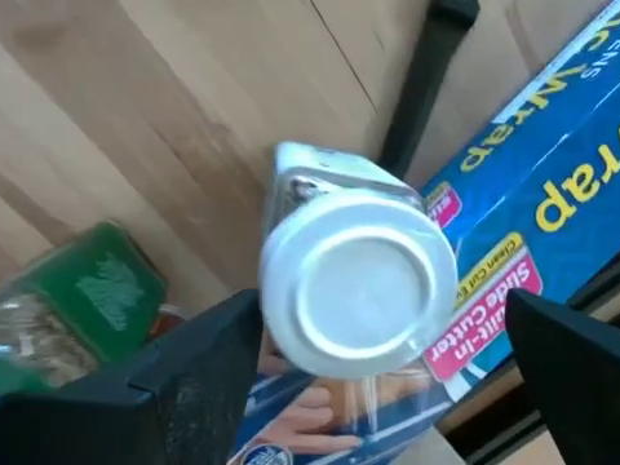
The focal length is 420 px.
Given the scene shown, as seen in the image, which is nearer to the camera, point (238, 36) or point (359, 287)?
point (359, 287)

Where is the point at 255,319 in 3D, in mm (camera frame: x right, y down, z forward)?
(-13, 20, 99)

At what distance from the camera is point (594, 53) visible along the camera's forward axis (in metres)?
0.160

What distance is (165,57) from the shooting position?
174 mm

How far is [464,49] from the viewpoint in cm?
18.3

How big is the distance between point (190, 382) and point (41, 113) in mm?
155

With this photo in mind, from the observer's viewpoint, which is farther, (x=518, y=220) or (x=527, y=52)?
(x=527, y=52)

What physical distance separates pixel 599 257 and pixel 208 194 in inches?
6.50

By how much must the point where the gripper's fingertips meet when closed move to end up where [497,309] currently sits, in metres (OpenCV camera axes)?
(0.052, 0.011, 0.048)

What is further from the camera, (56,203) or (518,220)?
(56,203)

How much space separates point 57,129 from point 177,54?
5.7 centimetres

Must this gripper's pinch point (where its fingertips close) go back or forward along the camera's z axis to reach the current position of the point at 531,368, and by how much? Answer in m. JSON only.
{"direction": "back", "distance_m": 0.018}

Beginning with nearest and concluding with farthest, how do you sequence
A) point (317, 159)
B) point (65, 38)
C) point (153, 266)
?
point (317, 159)
point (65, 38)
point (153, 266)

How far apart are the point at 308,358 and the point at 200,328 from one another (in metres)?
0.028

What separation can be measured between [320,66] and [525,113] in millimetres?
90

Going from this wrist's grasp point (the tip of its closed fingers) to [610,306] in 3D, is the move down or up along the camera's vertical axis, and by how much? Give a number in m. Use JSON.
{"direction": "down", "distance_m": 0.024}

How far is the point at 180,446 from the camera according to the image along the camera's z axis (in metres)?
0.067

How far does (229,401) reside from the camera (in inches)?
3.38

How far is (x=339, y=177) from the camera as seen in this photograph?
11.7 cm

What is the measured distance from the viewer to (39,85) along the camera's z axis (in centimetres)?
17.3

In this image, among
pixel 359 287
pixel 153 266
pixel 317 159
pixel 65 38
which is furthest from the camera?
pixel 153 266

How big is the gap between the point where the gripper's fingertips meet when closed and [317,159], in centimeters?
5.9

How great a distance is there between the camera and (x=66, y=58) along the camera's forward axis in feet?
0.561

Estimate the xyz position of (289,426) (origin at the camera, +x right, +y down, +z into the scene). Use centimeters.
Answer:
(-0.7, 7.5, 16.3)

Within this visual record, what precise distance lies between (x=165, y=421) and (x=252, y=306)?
0.038 meters

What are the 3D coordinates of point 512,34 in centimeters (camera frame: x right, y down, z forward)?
(9.2, -9.1, 18.3)

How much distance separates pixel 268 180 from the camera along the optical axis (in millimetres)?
193
